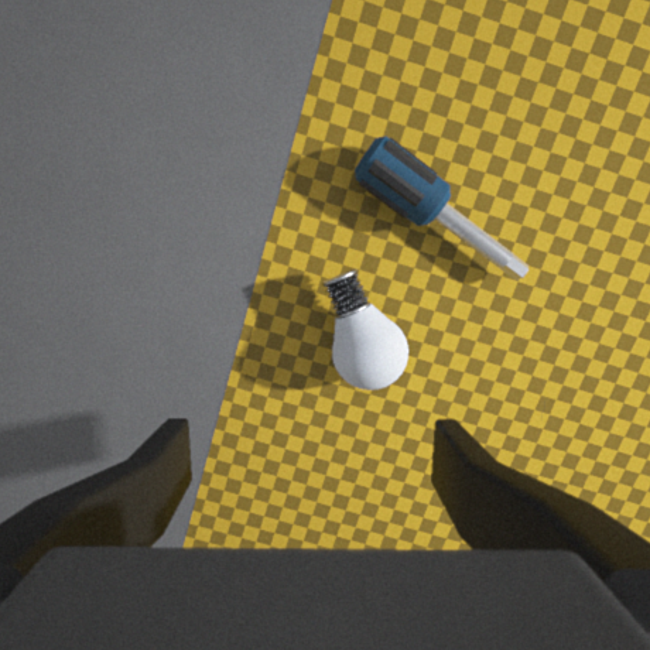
In camera terms, does the TCP go up or down to point at the bulb at (363, 337)?
up
Are my finger tips less than 2 inches off from the screwdriver at (426, 199)? (yes/no)
no
The bulb at (363, 337) is on the left or the right of the end effector?
right
Should the hand be moved left or right to match up with point (503, 52)?
right
Tell me the along-axis distance from the gripper's tips to the bulb at (363, 337). (Unit: inches)
about 2.1 inches
What is the up/down distance the TCP must travel in the tool frame to align with point (503, 52), in inches?
up: 5.8 inches
Right or left: which way to slide the gripper toward point (428, 175)?
right
remaining TCP advance to point (428, 175), in inches?
about 2.5 inches
